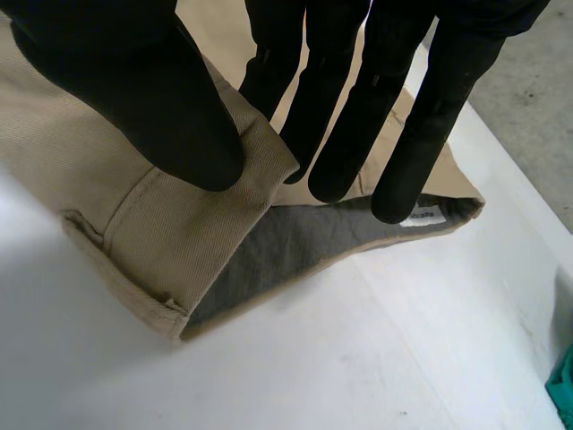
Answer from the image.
**What's the depth of point (x=414, y=337) in this frame? Answer in millimetres.**
221

**What is the Euclidean distance between point (x=144, y=341) and point (x=397, y=236)? Answer in millimetres.**
187

**dist point (x=367, y=342) to point (x=414, y=337)? Answer in millimetres.**
43

**What's the range from the camera to point (x=144, y=341)? Answer in millimetres.**
136

**What's the z-distance of point (x=397, y=236) from the camera? Answer in millimetres.**
259

